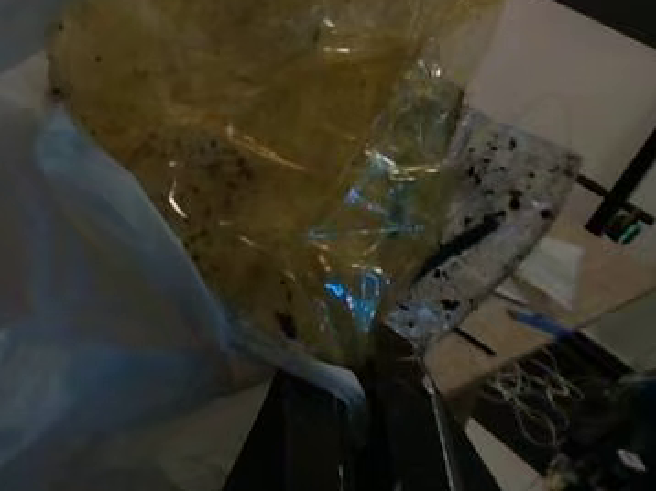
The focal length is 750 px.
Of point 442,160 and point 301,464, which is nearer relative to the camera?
point 301,464

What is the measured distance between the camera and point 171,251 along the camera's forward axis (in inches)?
3.81

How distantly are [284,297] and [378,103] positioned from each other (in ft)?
0.100

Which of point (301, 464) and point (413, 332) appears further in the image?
point (413, 332)

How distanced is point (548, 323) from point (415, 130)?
1.867ft

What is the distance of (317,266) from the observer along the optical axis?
0.097 metres

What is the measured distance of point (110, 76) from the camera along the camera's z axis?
109 mm

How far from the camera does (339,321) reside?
0.095 meters

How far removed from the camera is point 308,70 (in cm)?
10.4

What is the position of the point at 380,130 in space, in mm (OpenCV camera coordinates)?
(7, -16, 105)

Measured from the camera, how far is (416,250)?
4.14 inches

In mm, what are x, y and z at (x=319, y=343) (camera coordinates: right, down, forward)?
(-1, 12, 94)

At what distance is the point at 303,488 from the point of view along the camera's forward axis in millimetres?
74

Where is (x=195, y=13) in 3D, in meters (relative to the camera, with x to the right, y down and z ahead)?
(-0.019, -0.034, 0.108)

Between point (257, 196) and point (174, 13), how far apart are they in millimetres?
31

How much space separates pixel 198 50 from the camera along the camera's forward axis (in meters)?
0.107

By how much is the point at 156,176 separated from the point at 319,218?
0.024m

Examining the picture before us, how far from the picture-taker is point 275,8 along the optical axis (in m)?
0.107

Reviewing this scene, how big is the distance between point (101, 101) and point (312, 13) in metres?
0.033
